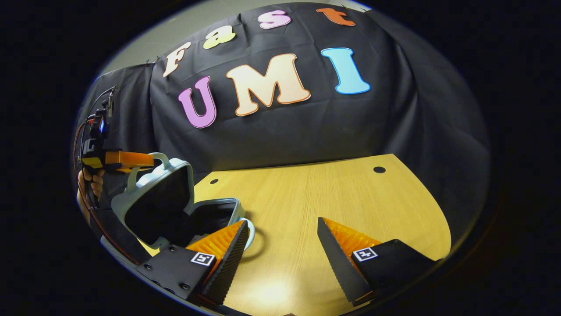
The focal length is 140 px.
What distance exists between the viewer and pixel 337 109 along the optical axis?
56.9cm

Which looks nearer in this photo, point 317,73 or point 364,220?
point 364,220

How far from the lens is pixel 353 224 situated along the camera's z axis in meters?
0.315

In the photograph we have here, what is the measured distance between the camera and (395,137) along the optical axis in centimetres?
57.0

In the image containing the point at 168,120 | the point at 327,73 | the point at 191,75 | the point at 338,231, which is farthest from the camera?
the point at 168,120

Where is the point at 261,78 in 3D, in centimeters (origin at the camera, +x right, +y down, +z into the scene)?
(-9.3, -45.3, 55.6)

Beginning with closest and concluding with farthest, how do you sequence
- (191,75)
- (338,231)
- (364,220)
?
1. (338,231)
2. (364,220)
3. (191,75)

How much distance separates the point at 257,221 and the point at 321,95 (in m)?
0.646

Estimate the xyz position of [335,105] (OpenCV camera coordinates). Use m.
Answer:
(0.255, -0.292, 0.564)

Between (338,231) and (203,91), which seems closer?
(338,231)

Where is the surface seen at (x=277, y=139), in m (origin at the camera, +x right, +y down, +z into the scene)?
(-0.018, -0.124, 0.690)

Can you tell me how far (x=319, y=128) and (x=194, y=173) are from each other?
3.021 feet

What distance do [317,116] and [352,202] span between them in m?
0.447

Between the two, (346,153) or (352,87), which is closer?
(352,87)

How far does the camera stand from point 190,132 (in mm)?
730

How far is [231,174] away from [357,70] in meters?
0.960

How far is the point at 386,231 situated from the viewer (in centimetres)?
24.3

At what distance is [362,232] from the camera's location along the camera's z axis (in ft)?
0.911

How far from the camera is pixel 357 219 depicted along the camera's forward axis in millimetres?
323

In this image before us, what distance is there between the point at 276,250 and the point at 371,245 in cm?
30.8

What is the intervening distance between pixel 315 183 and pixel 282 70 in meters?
0.604

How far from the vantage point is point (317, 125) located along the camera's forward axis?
2.043 ft

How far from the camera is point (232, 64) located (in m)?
0.528
